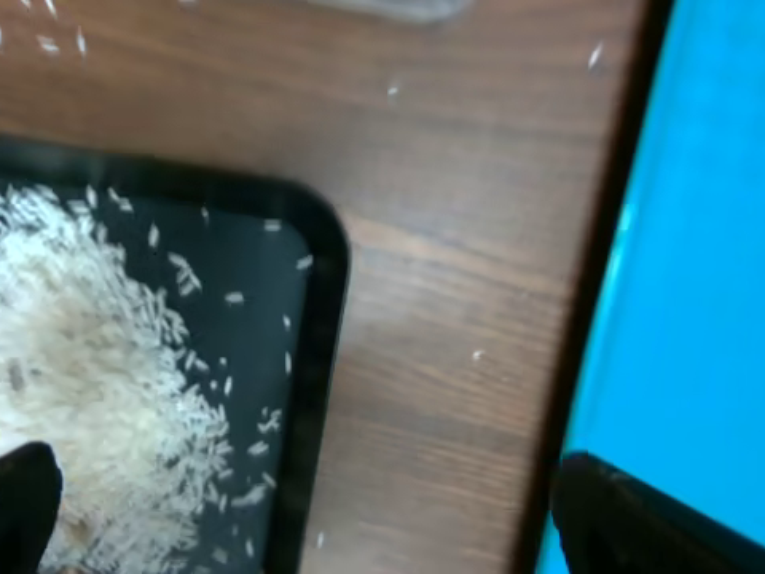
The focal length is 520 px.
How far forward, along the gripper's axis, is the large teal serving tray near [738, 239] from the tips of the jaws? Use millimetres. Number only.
128
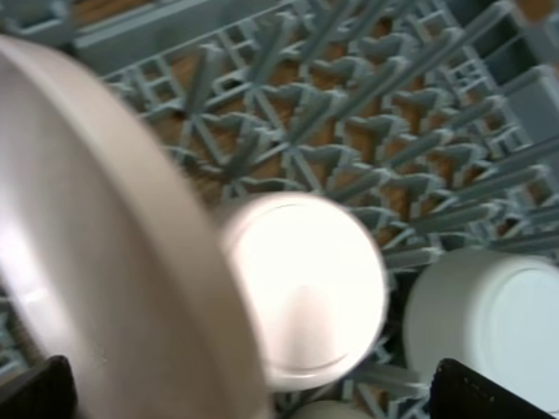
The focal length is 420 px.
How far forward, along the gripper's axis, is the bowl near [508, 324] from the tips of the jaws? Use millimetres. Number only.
122
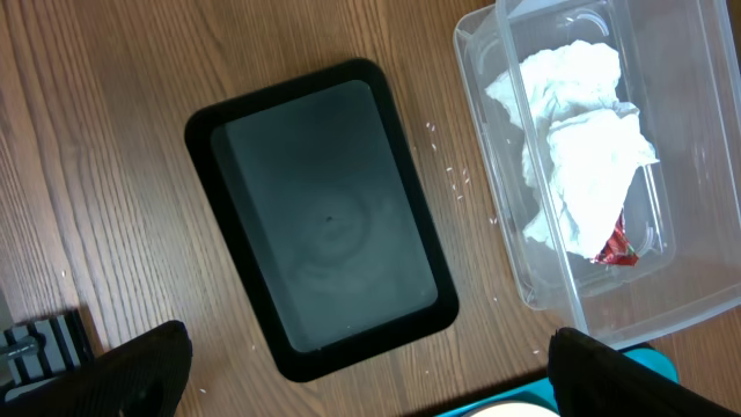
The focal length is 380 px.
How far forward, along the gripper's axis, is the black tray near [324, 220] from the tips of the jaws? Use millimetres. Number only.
272
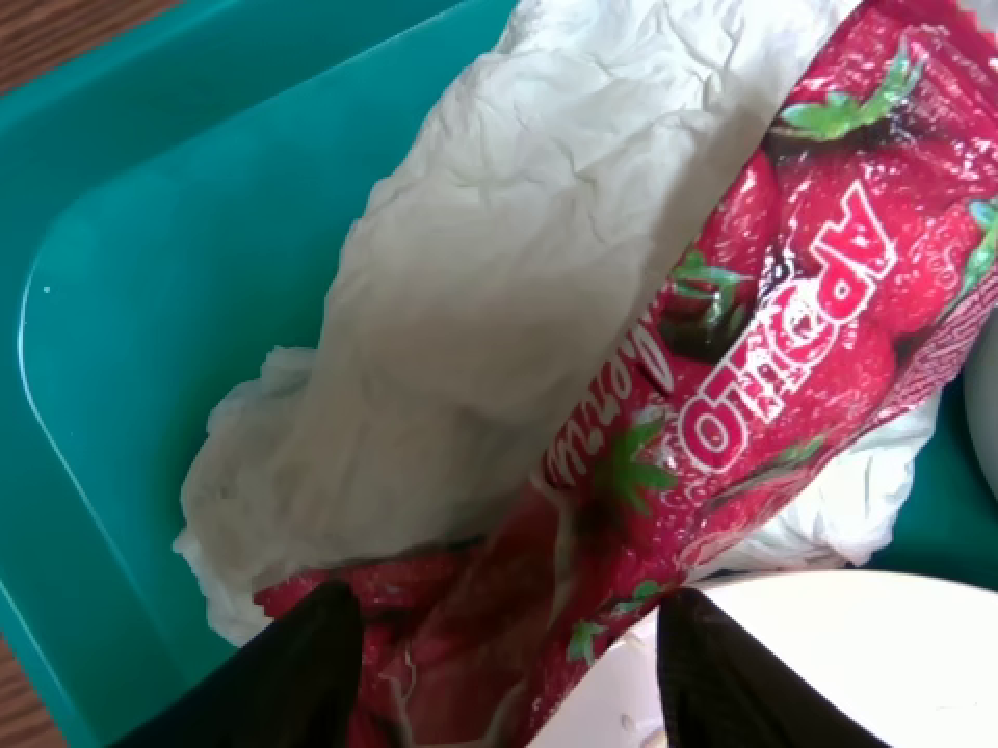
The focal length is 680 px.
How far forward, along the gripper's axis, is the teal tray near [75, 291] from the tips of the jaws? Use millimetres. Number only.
53
